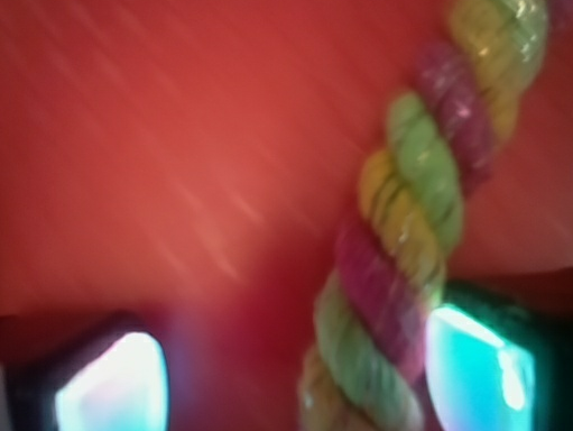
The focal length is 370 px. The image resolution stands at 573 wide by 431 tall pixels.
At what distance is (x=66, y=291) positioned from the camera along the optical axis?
0.066 meters

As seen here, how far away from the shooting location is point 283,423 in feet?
0.217

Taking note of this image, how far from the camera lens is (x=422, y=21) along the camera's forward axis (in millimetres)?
70

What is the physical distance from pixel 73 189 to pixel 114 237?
12 mm

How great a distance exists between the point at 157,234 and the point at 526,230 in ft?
0.224

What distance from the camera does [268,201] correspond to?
6.9cm

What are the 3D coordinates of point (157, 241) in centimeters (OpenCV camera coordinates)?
(-2.3, 0.5, 6.7)

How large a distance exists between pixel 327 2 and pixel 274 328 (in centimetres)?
6.4

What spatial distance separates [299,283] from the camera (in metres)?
0.068

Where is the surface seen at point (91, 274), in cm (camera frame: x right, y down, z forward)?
(-3.5, 1.1, 6.6)

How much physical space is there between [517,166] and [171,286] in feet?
0.224

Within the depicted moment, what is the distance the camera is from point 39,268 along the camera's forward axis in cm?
6.6

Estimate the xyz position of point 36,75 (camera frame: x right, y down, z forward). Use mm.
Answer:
(-48, -27, 68)

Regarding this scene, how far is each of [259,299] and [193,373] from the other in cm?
1.8

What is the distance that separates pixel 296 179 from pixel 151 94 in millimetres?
32

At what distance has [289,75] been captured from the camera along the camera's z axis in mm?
71

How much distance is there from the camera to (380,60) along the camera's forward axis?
0.071 metres

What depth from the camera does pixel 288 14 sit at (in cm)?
7.1
